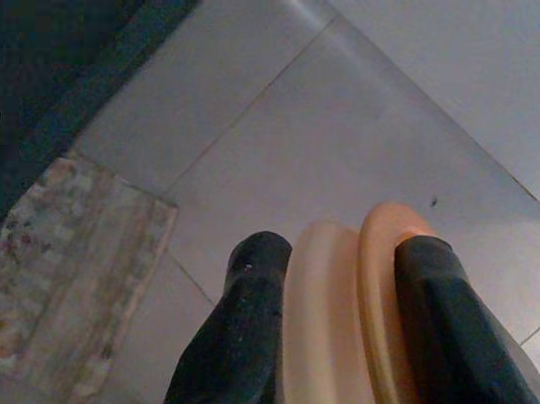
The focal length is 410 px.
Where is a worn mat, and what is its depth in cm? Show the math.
Position in the image: (68, 272)
Edge pixels: (19, 377), (108, 170)
Span in pixels = sqrt((108 - 19)^2 + (377 - 170)^2) = 225 px
True span ≈ 41.6 cm
Depth = focal length * true span / span in pixels = 410 * 41.6 / 225 = 75.8 cm
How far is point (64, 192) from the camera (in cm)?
72.8
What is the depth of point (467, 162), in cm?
63.1
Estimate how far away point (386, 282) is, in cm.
7.9
